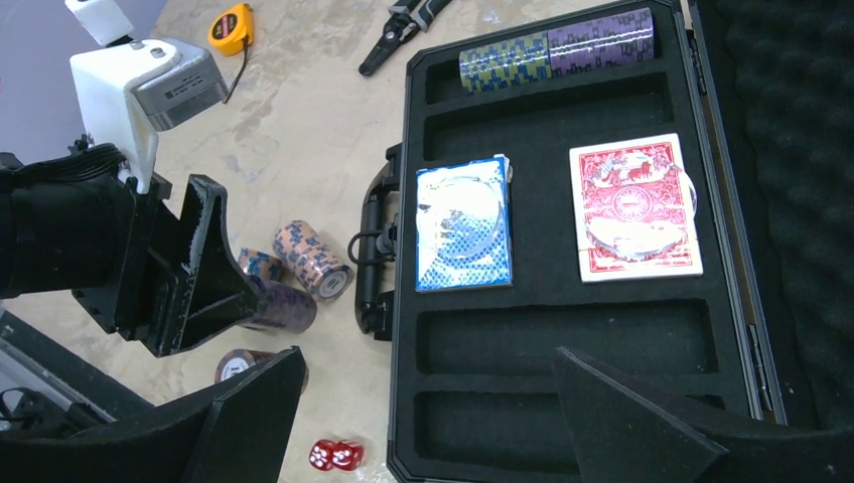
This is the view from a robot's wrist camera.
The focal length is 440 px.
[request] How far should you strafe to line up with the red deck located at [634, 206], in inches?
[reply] 4.9 inches to the right
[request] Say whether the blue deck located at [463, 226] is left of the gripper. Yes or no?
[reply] no
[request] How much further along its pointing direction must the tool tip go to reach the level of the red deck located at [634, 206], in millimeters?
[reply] 123 millimeters
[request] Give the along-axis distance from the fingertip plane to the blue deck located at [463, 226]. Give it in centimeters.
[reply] 14.1 centimeters
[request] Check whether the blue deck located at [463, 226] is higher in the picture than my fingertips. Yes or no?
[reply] yes
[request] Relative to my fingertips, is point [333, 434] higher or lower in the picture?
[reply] lower
